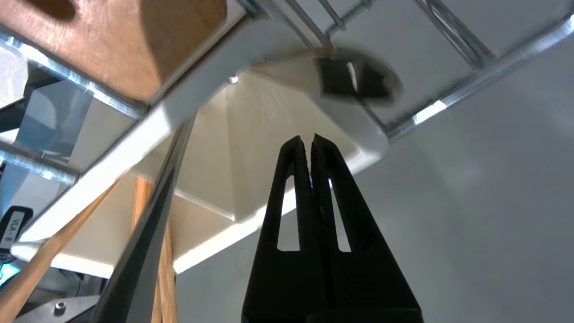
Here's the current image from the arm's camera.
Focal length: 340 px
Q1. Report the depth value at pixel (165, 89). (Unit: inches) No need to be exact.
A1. 4 inches or so.

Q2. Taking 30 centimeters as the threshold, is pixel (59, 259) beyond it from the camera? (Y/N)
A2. N

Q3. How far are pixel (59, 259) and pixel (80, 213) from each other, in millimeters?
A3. Best guess: 35 millimeters.

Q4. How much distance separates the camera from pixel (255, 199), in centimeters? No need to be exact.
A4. Depth: 16 centimeters.

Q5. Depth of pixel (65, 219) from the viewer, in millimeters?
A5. Approximately 147 millimeters.

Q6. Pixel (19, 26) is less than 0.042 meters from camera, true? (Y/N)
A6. N

